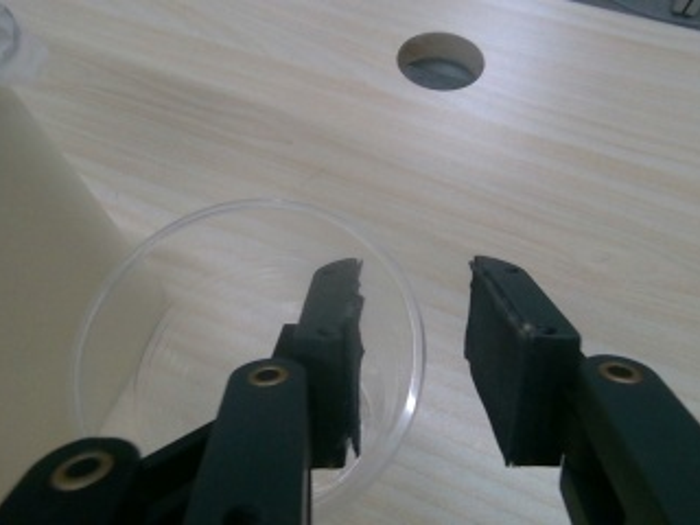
the surface at (453, 224) vs the surface at (82, 423) nearer camera: surface at (82, 423)
viewer distance to the cup near (226, 272) (cm): 21
the surface at (418, 394) z-depth (cm): 18
depth reading for the surface at (541, 375) (cm): 7
the surface at (685, 261) range from camera (cm): 20
the surface at (685, 261) distance from the cup near (226, 272) (cm): 20
farther object (the surface at (53, 257) | the surface at (27, 486)): surface at (53, 257)
